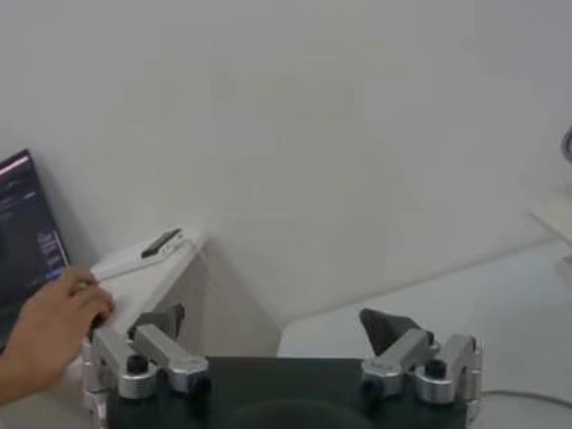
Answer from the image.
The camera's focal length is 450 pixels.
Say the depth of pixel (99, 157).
Pixel (99, 157) sits about 730 millimeters away.
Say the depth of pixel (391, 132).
Pixel (391, 132) sits about 655 millimeters away.
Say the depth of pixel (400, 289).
Pixel (400, 289) sits about 727 millimeters away.
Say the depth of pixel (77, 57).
Pixel (77, 57) sits about 679 millimeters away.
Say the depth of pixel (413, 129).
Pixel (413, 129) sits about 650 millimeters away.
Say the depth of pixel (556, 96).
Pixel (556, 96) sits about 613 millimeters away.
